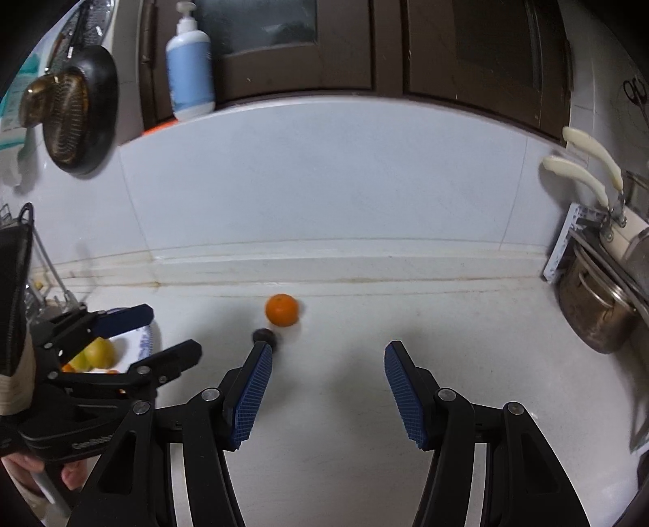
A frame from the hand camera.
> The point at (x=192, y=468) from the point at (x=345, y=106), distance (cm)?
About 30.8 centimeters.
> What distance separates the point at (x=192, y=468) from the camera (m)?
About 0.043 meters.
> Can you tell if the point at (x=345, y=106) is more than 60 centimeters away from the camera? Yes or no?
No.
